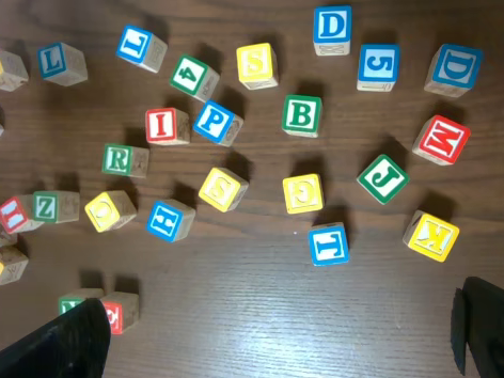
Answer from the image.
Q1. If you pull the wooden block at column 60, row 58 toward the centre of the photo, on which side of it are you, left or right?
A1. right

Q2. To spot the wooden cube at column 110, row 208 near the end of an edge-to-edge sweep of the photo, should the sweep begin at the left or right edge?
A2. right

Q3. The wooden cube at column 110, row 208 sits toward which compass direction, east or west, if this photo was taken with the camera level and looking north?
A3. west

